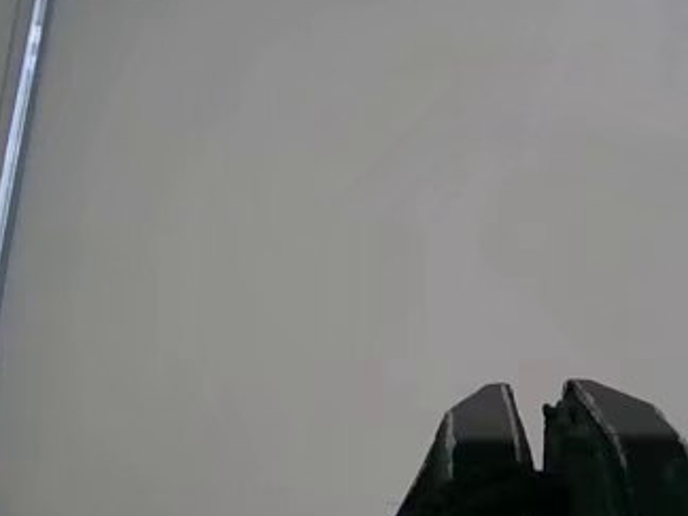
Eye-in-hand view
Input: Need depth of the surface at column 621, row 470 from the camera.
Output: 6.7 centimeters
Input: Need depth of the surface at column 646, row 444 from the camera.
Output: 7.0 centimeters
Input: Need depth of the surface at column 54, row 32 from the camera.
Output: 111.6 centimeters
